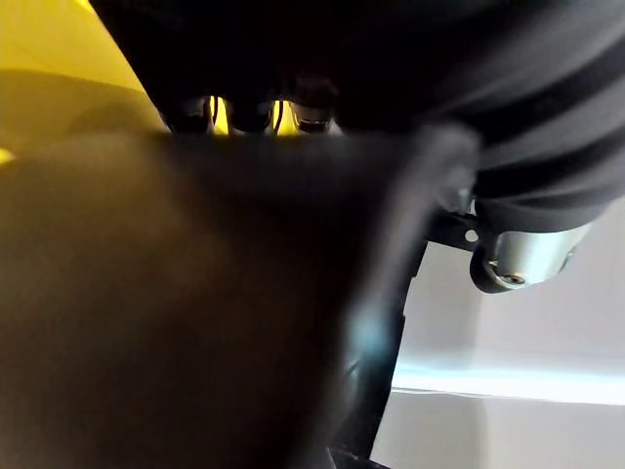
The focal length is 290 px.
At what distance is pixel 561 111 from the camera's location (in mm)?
50

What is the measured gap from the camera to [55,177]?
0.284ft

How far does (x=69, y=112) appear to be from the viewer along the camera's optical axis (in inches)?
4.02

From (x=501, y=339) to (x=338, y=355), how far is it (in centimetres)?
68.0

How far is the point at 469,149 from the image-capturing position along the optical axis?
6.6 centimetres

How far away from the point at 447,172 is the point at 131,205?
0.09 metres

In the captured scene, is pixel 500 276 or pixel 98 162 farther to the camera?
pixel 500 276

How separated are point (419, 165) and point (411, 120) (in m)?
0.01

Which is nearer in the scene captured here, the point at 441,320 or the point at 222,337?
the point at 222,337

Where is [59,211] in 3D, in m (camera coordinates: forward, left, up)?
(0.083, 0.072, 0.009)

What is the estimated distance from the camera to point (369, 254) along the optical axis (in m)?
0.08

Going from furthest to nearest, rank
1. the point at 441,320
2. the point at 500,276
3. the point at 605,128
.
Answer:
the point at 441,320
the point at 500,276
the point at 605,128

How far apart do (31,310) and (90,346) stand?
0.02 metres

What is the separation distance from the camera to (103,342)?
0.225 ft

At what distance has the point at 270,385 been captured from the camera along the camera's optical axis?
2.60 inches

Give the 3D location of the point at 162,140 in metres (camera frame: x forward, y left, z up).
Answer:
(0.092, 0.048, 0.032)

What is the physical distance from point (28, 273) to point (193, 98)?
6.0cm

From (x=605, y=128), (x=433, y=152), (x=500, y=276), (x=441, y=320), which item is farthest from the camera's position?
(x=441, y=320)

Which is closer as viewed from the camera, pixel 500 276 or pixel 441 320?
pixel 500 276

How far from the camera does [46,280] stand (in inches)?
2.90

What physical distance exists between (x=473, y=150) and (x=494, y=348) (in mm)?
687

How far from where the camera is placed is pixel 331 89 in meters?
0.06

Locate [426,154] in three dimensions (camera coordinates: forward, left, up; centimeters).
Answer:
(7.3, -2.7, 2.2)
